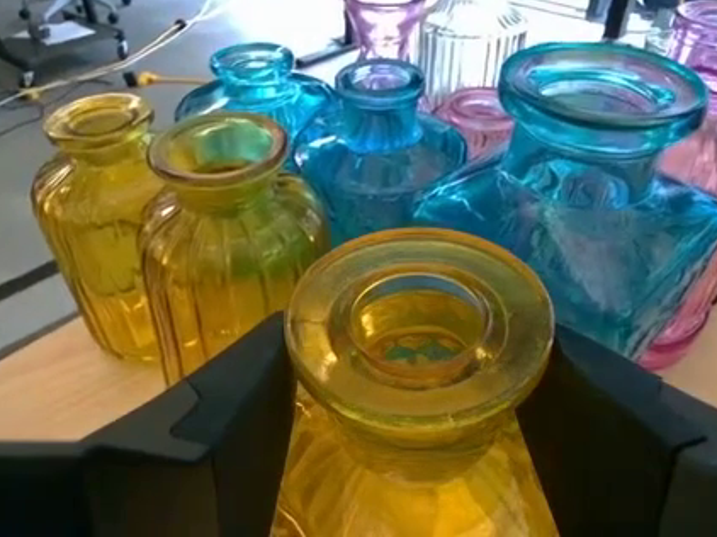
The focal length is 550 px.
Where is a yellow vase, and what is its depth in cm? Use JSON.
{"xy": [418, 333], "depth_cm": 9.9}
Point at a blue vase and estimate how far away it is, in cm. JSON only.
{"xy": [614, 230], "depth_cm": 12.8}
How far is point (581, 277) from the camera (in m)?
0.126
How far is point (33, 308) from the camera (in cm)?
142.6
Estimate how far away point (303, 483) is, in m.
0.105
